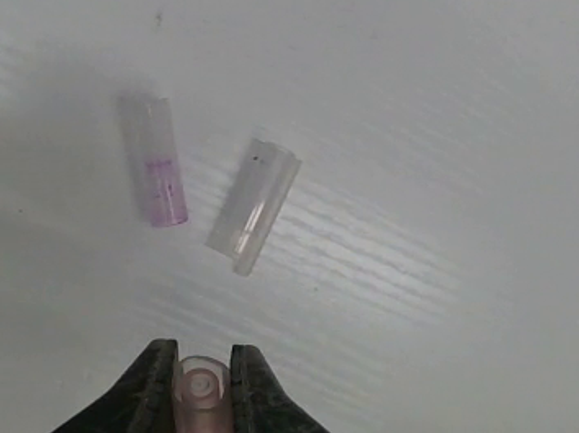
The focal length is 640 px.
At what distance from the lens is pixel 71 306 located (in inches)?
7.77

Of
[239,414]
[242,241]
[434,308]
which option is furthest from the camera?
[434,308]

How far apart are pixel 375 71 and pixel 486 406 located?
0.473ft

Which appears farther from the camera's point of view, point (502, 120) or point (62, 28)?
point (502, 120)

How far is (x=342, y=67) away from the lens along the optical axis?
0.223 metres

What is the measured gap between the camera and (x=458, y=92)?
0.793 feet

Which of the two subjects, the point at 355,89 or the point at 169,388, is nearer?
the point at 169,388

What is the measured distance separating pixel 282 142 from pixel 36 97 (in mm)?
79

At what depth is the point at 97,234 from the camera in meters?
0.198

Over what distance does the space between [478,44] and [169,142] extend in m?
0.119

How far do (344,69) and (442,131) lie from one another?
4.5 cm

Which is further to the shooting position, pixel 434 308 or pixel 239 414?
pixel 434 308

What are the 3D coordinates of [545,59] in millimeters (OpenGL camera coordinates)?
(94, 58, -254)

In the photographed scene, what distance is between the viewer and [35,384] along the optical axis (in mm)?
196

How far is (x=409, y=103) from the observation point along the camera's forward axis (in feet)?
0.770

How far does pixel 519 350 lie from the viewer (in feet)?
0.885

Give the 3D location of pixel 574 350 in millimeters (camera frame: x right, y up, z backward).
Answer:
(122, -58, -282)

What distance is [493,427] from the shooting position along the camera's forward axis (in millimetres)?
270

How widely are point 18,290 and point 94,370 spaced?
1.42 inches

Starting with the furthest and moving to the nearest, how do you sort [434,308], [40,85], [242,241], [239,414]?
[434,308] → [242,241] → [40,85] → [239,414]

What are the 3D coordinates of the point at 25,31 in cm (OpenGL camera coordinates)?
(-7.6, 5.3, -18.3)

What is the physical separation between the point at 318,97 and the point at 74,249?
95 mm

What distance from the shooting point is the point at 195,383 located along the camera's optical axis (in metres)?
0.126
